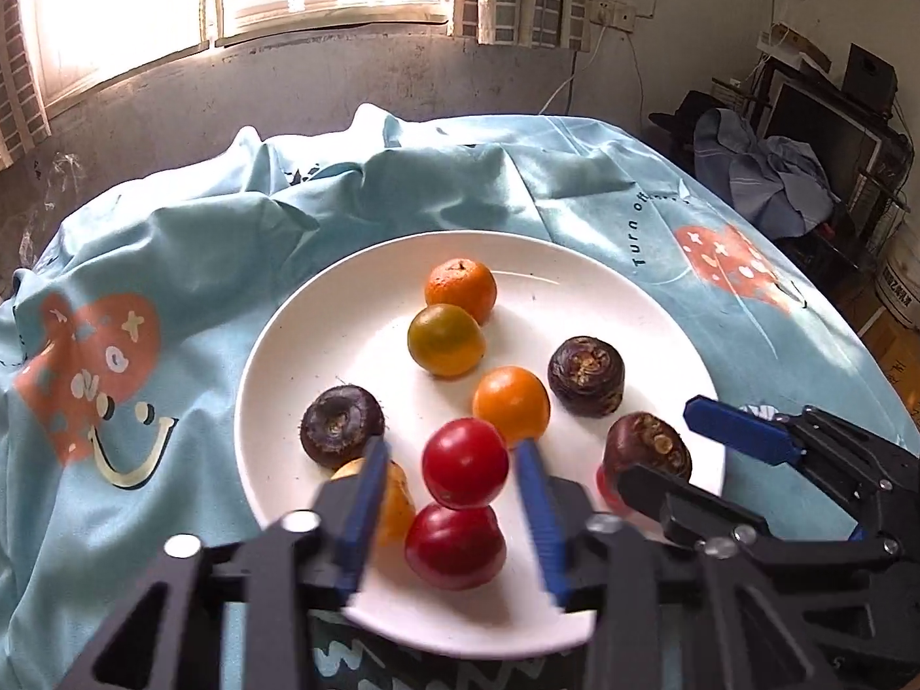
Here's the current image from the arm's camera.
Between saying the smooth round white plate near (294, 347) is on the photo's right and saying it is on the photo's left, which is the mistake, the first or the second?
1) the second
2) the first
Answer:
2) the first
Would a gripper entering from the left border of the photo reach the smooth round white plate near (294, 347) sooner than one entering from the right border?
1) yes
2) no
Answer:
1) yes
